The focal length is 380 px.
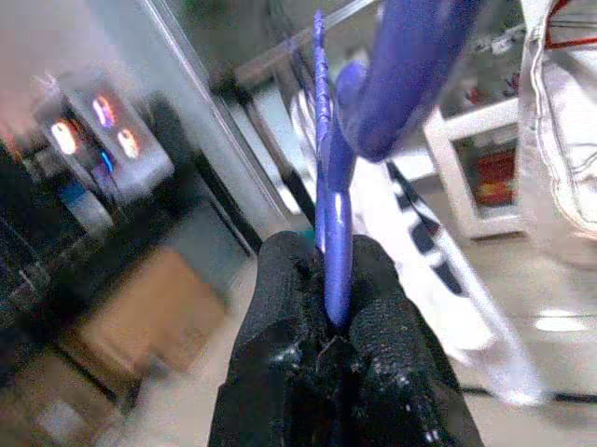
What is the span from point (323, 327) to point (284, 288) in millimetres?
10

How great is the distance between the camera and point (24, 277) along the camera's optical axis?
3.679 feet

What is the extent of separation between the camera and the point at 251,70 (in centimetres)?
52.5

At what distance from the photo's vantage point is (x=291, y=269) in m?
0.075

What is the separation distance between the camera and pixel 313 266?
77 mm

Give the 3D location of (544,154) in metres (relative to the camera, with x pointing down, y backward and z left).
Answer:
(-0.087, -0.505, -0.329)

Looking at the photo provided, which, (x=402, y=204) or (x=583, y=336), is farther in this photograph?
(x=583, y=336)

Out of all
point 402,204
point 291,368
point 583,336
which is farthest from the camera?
point 583,336

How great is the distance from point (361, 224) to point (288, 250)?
0.456m

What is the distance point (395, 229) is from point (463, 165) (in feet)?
2.659

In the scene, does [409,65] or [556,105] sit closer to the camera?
[409,65]

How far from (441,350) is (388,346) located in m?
0.011

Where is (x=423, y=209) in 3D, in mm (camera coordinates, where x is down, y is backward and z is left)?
(-10, -433, -142)

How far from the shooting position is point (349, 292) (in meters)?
0.071

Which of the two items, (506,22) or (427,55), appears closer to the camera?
(427,55)

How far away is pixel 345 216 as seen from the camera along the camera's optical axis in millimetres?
73

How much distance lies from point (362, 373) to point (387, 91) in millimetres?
45

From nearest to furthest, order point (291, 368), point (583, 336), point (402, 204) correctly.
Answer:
point (291, 368), point (402, 204), point (583, 336)

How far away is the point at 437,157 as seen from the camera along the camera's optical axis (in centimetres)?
115.4

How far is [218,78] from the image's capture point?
552 mm

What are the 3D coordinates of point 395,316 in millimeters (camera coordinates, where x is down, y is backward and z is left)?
(17, -65, -17)

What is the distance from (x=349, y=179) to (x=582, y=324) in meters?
1.070

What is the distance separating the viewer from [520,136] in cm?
53.9
